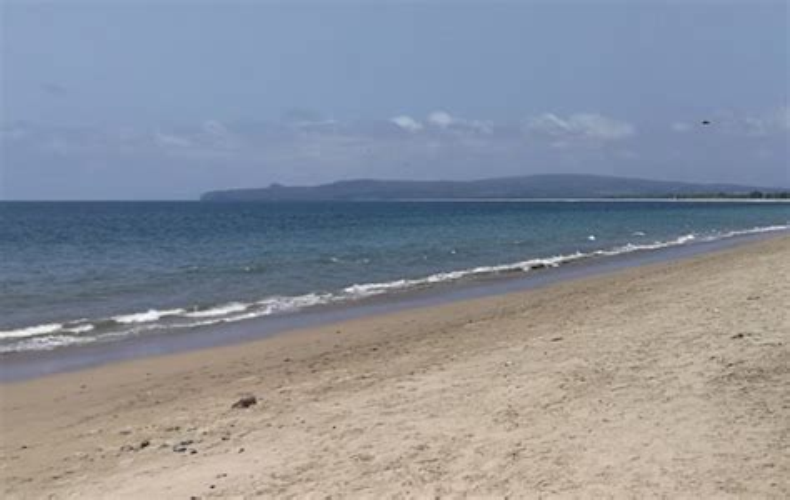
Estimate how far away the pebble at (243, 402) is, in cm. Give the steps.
Opposite edges: (231, 406), (257, 398)
True size: about 24.9 cm
Size in pixels = sqrt((257 - 231)^2 + (406 - 398)^2) = 27 px
Focal length: about 870 px
Distance from the camera = focal length * true size / size in pixels = 870 * 24.9 / 27 = 802.3 cm
